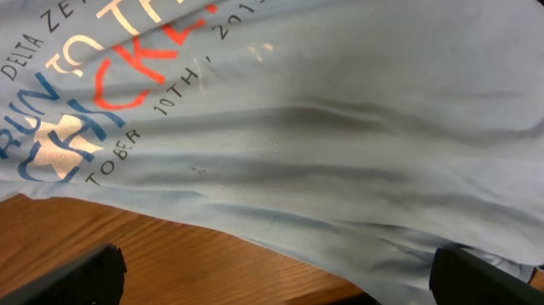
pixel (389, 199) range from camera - 0.321 metres
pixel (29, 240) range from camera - 0.385 metres
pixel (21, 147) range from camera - 0.329 metres
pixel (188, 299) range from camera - 0.399 metres
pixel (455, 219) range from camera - 0.324 metres
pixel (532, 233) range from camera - 0.317 metres
